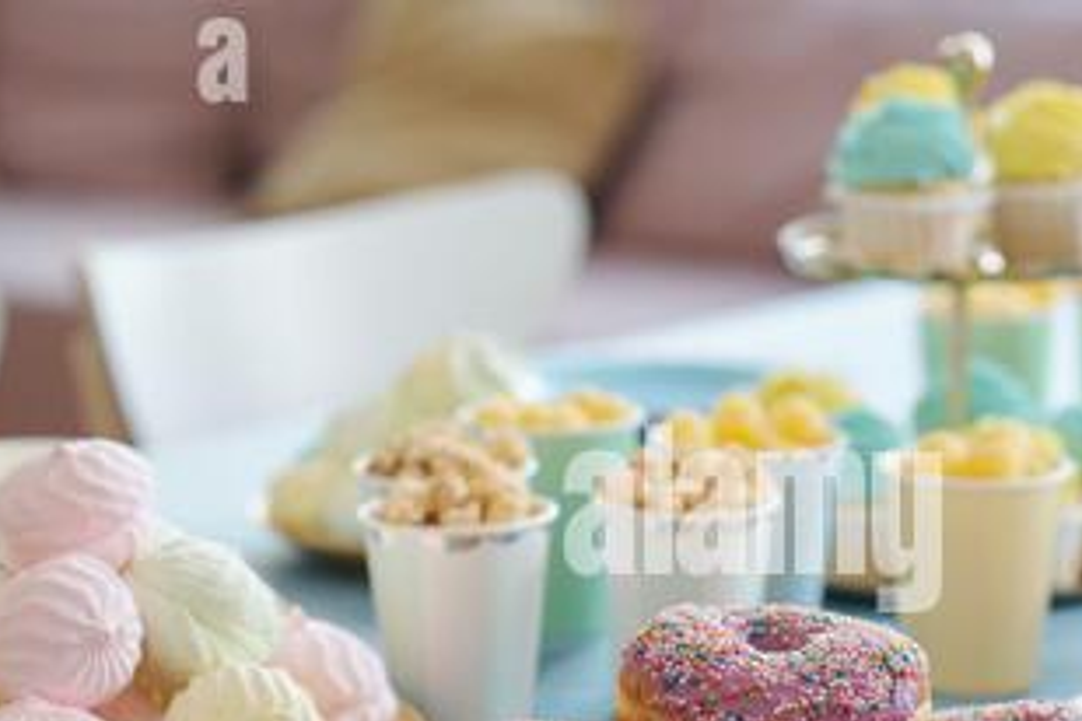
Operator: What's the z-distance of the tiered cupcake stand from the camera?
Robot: Maybe 1.51 m.
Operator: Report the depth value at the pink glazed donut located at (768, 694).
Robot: 1.13 m.
